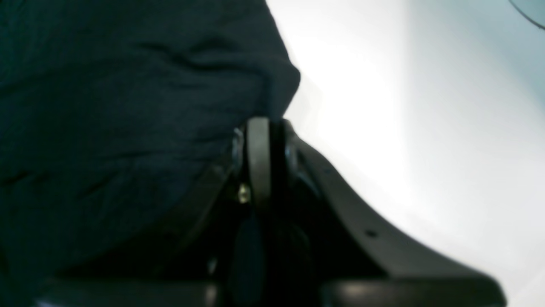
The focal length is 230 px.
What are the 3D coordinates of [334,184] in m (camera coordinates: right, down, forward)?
(0.020, 0.010, 0.075)

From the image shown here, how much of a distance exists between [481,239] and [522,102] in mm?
75

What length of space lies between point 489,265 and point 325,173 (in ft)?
0.316

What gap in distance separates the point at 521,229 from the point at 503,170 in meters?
0.028

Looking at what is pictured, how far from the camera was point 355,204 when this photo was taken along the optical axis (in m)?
0.067

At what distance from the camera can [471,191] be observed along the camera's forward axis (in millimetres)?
111

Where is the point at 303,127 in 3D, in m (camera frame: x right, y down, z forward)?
(0.015, -0.013, 0.117)

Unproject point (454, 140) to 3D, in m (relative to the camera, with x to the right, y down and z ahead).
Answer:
(0.091, -0.007, 0.116)

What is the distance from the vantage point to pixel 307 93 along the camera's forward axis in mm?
120

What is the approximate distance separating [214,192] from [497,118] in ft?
0.470

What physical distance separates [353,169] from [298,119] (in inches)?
1.44

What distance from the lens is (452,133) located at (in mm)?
116

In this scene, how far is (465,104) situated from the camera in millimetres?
119

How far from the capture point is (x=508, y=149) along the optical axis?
0.377 ft

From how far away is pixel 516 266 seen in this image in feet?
0.346

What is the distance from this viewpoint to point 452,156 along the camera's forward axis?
11.4cm

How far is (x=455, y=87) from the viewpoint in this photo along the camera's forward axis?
12.0 cm

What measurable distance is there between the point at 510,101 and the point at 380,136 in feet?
0.237
